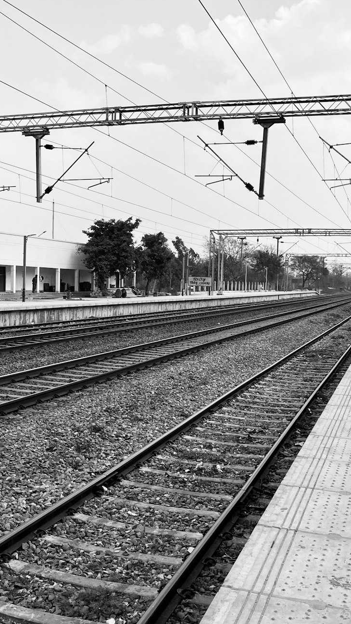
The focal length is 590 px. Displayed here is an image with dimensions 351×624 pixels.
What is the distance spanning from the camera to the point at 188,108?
18.8 meters

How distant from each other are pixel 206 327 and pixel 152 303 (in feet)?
47.8

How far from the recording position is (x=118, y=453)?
6.44 metres

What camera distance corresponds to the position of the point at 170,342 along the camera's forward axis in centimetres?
1741

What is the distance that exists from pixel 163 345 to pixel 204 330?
4439 mm

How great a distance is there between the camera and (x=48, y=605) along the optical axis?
136 inches

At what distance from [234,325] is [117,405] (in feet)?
50.8

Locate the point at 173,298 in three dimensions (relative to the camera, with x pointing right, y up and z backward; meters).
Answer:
(-0.17, 1.07, -45.03)

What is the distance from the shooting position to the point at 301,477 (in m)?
5.14

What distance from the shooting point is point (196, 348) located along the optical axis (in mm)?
15792

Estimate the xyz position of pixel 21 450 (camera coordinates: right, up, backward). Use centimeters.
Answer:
(-167, -150, -637)

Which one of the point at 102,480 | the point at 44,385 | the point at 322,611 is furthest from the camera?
the point at 44,385

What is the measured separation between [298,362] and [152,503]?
9.53 m

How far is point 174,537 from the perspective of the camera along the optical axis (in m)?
4.37

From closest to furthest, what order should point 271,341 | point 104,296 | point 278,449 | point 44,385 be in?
point 278,449 < point 44,385 < point 271,341 < point 104,296

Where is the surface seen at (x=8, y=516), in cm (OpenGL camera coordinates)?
(-133, -162, -467)

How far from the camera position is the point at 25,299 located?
42792 mm

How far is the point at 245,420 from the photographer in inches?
317

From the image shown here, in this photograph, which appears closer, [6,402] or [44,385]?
[6,402]

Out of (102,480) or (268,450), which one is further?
(268,450)

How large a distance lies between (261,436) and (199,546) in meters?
3.35

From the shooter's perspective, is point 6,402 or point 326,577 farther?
point 6,402

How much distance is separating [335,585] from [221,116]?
17512mm
